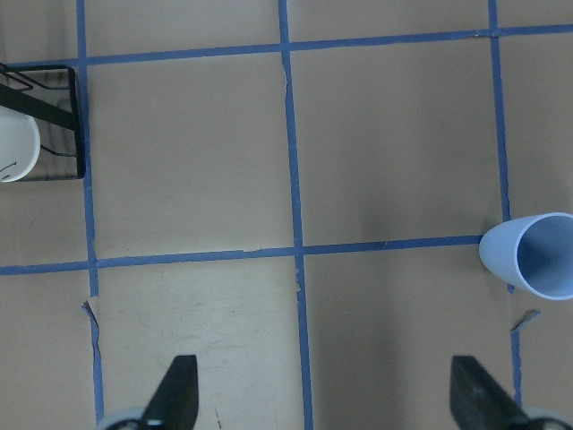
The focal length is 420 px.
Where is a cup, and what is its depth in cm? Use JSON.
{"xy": [528, 251], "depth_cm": 47.1}
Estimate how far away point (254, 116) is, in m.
0.48
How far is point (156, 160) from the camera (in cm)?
48.3
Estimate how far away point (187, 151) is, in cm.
48.3
